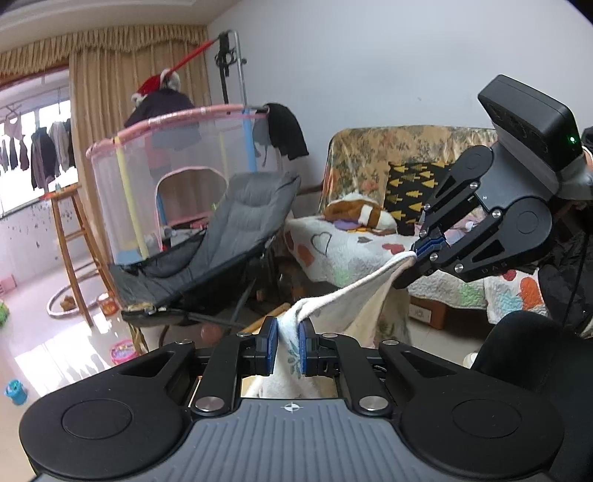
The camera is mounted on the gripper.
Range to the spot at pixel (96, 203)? 197 cm
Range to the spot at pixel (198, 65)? 241 cm
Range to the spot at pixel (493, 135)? 102 cm
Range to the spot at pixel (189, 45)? 220 cm
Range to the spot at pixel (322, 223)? 140 cm
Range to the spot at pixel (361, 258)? 111 cm
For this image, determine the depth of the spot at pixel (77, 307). 167 cm
